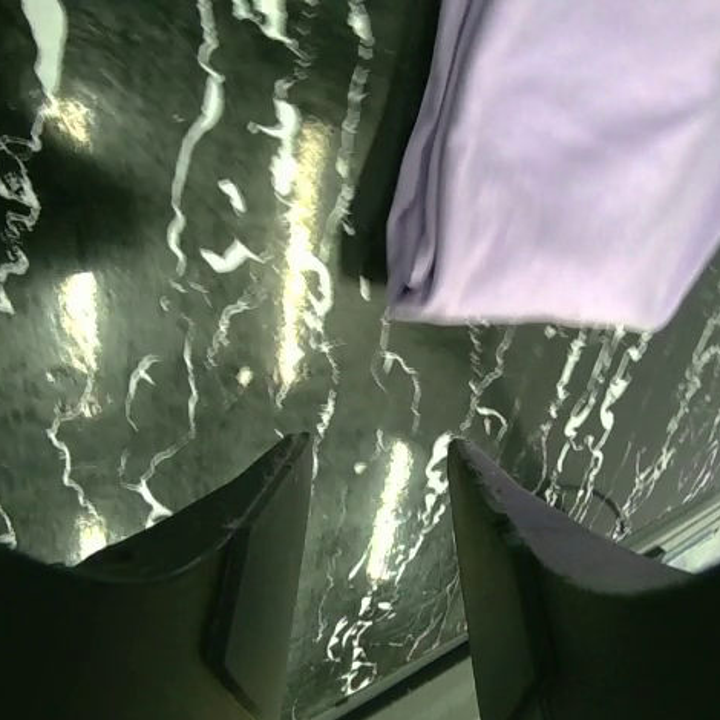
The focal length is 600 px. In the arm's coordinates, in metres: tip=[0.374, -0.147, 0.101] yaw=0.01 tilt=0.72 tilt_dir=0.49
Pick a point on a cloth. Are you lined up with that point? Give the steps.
Cloth: pixel (593, 138)
Going straight down, the gripper lands at: (222, 318)
Gap right in the image: about 0.168 m
Gap up in the image: about 0.047 m
Image right, in the arm's axes = (cos(yaw), sin(yaw)) = (cos(0.01), sin(0.01)) = (1.000, 0.010)
Image up, in the arm's axes = (-sin(yaw), cos(yaw)) = (-0.010, 1.000)
Move = gap right * image right + gap up * image up = 0.168 * (1.000, 0.010) + 0.047 * (-0.010, 1.000) = (0.168, 0.049) m
New position = tip + move = (0.374, -0.147) + (0.168, 0.049) = (0.542, -0.098) m
Distance to move = sqrt(0.168^2 + 0.049^2) = 0.175 m
Lined up (within 0.02 m)? 0.175 >= 0.02, so no
